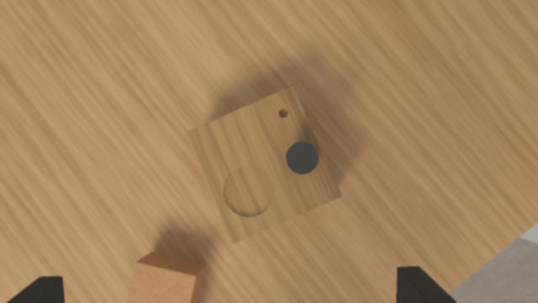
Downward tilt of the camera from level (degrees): 86
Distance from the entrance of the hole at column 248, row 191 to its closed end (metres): 0.003
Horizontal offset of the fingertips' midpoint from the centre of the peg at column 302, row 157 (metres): 0.052
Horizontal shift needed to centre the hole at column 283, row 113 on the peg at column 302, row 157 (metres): 0.038
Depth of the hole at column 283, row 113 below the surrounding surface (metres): 0.005
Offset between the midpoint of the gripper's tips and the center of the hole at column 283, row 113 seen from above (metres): 0.081
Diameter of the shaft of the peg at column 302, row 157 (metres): 0.023
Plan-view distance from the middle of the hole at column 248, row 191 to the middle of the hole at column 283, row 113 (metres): 0.067
